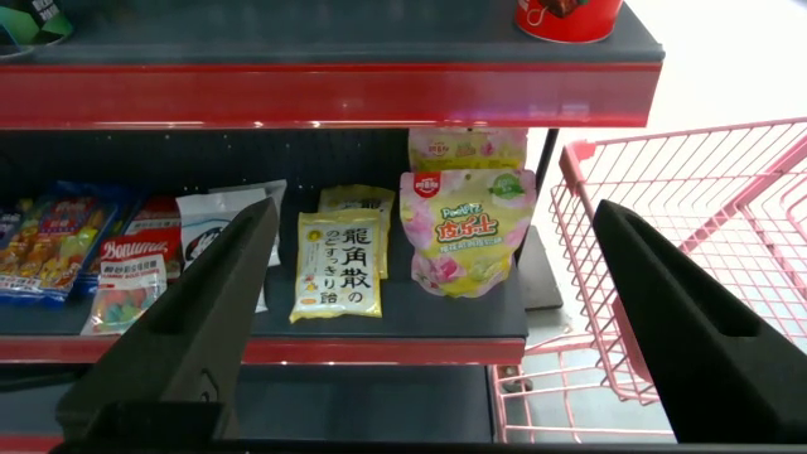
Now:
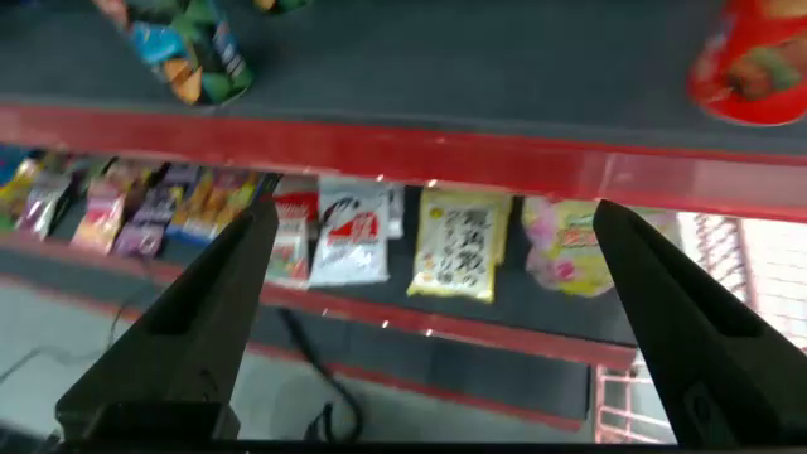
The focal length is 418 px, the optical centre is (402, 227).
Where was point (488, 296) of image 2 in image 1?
[376, 311]
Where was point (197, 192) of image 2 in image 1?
[15, 242]
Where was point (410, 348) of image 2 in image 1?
[303, 404]
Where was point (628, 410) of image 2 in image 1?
[530, 424]
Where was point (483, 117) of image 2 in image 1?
[338, 46]
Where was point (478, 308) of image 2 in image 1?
[367, 324]
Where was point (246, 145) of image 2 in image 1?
[63, 99]
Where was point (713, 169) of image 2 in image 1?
[547, 82]
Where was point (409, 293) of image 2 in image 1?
[292, 319]
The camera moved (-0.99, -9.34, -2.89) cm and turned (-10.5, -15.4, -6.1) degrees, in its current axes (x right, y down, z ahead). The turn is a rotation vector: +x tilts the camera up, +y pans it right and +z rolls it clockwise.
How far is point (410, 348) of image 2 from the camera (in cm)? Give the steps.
Match in image 1: (303, 404)
Lens distortion: small
With the camera's turn undone = (303, 404) rotated by (10.5, 15.4, 6.1) degrees = (407, 311)
Parallax in y = 311 - 348 = -37 px
Pixels from centre = 311 - 227 = 84 px
Depth = (focal length · move down - pixels from centre · move ahead) / parallax = (418 · (-9.34) - 84 · (-2.89)) / (-37) = (-3904.12 - (-242.76)) / (-37) = -3661.36 / (-37) = 99.0 cm
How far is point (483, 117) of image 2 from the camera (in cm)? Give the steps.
Match in image 1: (338, 46)
Lens distortion: small
With the camera's turn undone = (338, 46) rotated by (10.5, 15.4, 6.1) degrees = (477, -55)
Parallax in y = -55 - 117 = -172 px
Pixels from centre = -55 - 227 = -282 px
Depth = (focal length · move down - pixels from centre · move ahead) / parallax = (418 · (-9.34) - (-282) · (-2.89)) / (-172) = (-3904.12 - 814.98) / (-172) = -4719.1 / (-172) = 27.4 cm
